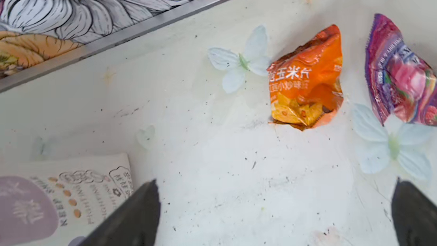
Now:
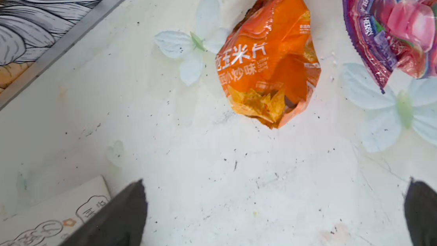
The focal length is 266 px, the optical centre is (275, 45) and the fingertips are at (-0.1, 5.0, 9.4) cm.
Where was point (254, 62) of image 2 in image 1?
[300, 80]
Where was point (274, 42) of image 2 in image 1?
[316, 71]
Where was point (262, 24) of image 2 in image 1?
[313, 56]
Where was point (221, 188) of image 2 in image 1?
[236, 182]
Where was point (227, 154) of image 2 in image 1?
[248, 154]
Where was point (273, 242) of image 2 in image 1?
[273, 236]
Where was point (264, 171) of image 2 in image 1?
[277, 174]
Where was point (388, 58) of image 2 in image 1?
[389, 103]
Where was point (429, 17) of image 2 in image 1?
[422, 76]
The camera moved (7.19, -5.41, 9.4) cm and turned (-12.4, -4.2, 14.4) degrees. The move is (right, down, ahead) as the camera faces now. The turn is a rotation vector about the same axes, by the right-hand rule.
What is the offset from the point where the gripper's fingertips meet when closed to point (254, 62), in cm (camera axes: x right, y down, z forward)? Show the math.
Match in image 1: (300, 80)
Lens distortion: small
Corrected for the turn = (300, 80) rotated by (12.4, 4.2, -14.4) degrees = (320, 13)
Shift in x = 320 - 254 = 66 px
Pixels from centre = 320 - 275 = 45 px
Depth = (focal length × move right - pixels from centre × move ahead) / shift = (266 × 7.19 - 45 × 9.4) / 66 = (1912.54 - 423) / 66 = 1489.54 / 66 = 22.6 cm
Right of the camera ≈ -1.9 cm
Down from the camera ≈ 1.3 cm
Offset = (right, down, depth) - fingertips = (-1.9, 1.3, 22.6) - (-0.1, 5.0, 9.4) = (-1.8, -3.7, 13.2) cm
Between the fingers? no
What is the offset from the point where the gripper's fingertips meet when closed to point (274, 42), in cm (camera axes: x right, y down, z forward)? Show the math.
Match in image 1: (316, 71)
Lens distortion: small
Corrected for the turn = (316, 71) rotated by (12.4, 4.2, -14.4) degrees = (334, 0)
Shift in x = 334 - 274 = 60 px
Pixels from centre = 334 - 275 = 59 px
Depth = (focal length × move right - pixels from centre × move ahead) / shift = (266 × 7.19 - 59 × 9.4) / 60 = (1912.54 - 554.6) / 60 = 1357.94 / 60 = 22.6 cm
Right of the camera = (x - centre x) × depth / focal length = (274 - 275) × 22.6 / 266 = -0.1 cm
Down from the camera = (y - centre y) × depth / focal length = (42 - 45) × 22.6 / 266 = -0.3 cm
Offset = (right, down, depth) - fingertips = (-0.1, -0.3, 22.6) - (-0.1, 5.0, 9.4) = (0.0, -5.3, 13.2) cm
Between the fingers? no
